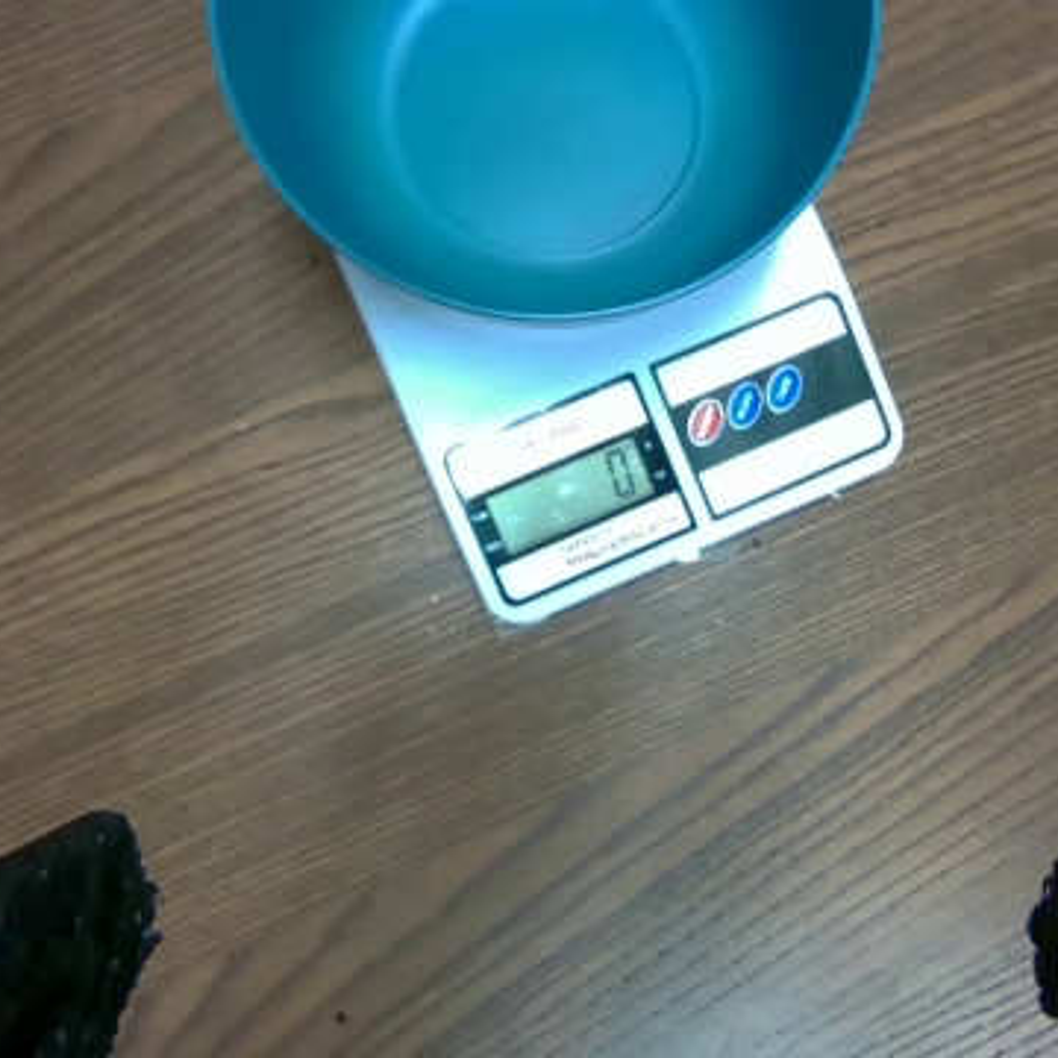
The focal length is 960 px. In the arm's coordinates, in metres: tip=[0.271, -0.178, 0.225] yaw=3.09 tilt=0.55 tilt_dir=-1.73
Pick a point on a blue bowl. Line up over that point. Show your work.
Blue bowl: pixel (548, 157)
Where the gripper would land: (566, 689)
Error right in the picture ≈ -0.009 m
Error up in the picture ≈ 0.174 m
Picture right, in the arm's axes = (cos(yaw), sin(yaw)) = (cos(3.09), sin(3.09)) = (-0.999, 0.052)
Picture up, in the arm's axes = (-sin(yaw), cos(yaw)) = (-0.052, -0.999)
Move = error right × picture right + error up × picture up = -0.009 × (-0.999, 0.052) + 0.174 × (-0.052, -0.999) = (0.000, -0.174) m
Target = tip + move = (0.271, -0.178) + (0.000, -0.174) = (0.271, -0.352) m
Distance to move = √(0.000² + (-0.174)²) = 0.174 m
Lined up before the move (within 0.02 m)? 0.174 ≥ 0.02, so no
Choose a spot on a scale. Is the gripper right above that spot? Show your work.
Scale: pixel (627, 436)
Where the gripper would land: (566, 689)
Error right in the picture ≈ 0.019 m
Error up in the picture ≈ 0.083 m
Picture right, in the arm's axes = (cos(yaw), sin(yaw)) = (cos(3.09), sin(3.09)) = (-0.999, 0.052)
Picture up, in the arm's axes = (-sin(yaw), cos(yaw)) = (-0.052, -0.999)
Move = error right × picture right + error up × picture up = 0.019 × (-0.999, 0.052) + 0.083 × (-0.052, -0.999) = (-0.023, -0.082) m
Target = tip + move = (0.271, -0.178) + (-0.023, -0.082) = (0.248, -0.260) m
Distance to move = √((-0.023)² + (-0.082)²) = 0.085 m
Lined up (within 0.02 m)? 0.085 ≥ 0.02, so no
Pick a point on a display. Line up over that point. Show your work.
Display: pixel (574, 495)
Where the gripper would land: (566, 689)
Error right in the picture ≈ 0.002 m
Error up in the picture ≈ 0.064 m
Picture right, in the arm's axes = (cos(yaw), sin(yaw)) = (cos(3.09), sin(3.09)) = (-0.999, 0.052)
Picture up, in the arm's axes = (-sin(yaw), cos(yaw)) = (-0.052, -0.999)
Move = error right × picture right + error up × picture up = 0.002 × (-0.999, 0.052) + 0.064 × (-0.052, -0.999) = (-0.005, -0.064) m
Target = tip + move = (0.271, -0.178) + (-0.005, -0.064) = (0.266, -0.242) m
Distance to move = √((-0.005)² + (-0.064)²) = 0.064 m
Lined up before the move (within 0.02 m)? 0.064 ≥ 0.02, so no
